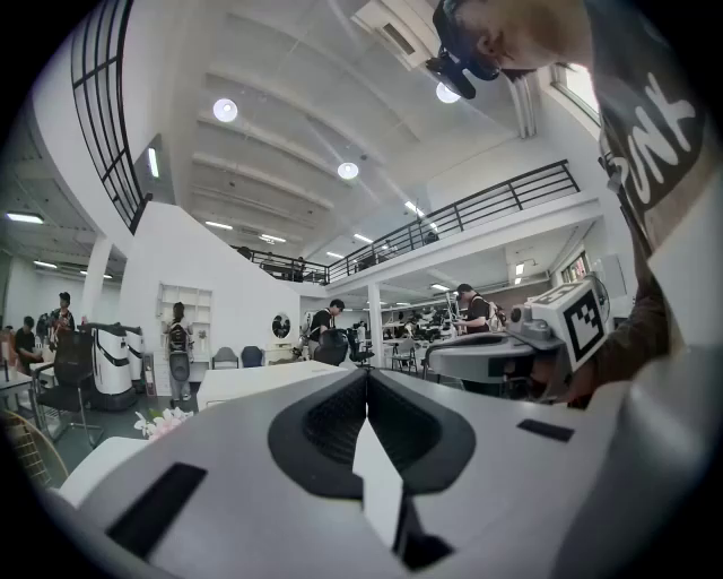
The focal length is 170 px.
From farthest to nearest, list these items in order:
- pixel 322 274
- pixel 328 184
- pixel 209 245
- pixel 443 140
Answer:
pixel 322 274
pixel 328 184
pixel 443 140
pixel 209 245

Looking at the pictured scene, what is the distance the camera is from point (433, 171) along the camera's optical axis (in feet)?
14.606

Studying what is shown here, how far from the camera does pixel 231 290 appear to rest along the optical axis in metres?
3.053

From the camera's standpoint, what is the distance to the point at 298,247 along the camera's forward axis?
8.182 meters

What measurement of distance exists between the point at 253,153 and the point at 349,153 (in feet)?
9.317

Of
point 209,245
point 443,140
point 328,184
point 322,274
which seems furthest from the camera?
point 322,274

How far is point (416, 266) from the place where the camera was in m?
3.953

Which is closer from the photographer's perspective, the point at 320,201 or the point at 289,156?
the point at 289,156

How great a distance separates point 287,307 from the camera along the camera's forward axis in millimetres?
4009

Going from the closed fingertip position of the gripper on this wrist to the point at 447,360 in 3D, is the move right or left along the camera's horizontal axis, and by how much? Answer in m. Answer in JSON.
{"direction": "right", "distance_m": 0.083}

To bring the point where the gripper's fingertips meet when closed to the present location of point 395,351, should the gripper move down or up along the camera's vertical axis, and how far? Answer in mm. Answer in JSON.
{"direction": "down", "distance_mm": 1535}

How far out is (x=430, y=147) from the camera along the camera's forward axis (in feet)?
12.299

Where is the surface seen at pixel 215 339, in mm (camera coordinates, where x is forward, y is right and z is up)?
(2614, -2843, -996)

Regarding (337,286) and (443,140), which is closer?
(443,140)

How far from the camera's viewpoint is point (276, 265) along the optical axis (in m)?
5.776

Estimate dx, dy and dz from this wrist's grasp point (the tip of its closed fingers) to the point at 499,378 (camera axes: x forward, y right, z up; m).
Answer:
(0.025, 0.132, -0.039)

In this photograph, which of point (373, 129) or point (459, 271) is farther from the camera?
point (459, 271)

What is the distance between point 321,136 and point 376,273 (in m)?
4.143

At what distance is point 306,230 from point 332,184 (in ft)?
8.695

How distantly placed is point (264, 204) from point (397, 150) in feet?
16.167

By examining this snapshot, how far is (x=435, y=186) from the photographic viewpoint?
4.322 metres

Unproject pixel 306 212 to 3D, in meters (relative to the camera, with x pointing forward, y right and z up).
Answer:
(6.274, -2.226, 3.031)

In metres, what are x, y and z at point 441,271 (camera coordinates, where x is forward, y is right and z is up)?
(4.599, 2.229, 0.464)

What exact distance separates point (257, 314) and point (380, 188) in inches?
207.49

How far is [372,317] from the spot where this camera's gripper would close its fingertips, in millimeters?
4682

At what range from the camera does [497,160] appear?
10.041 feet

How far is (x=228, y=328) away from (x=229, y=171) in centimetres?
473.9
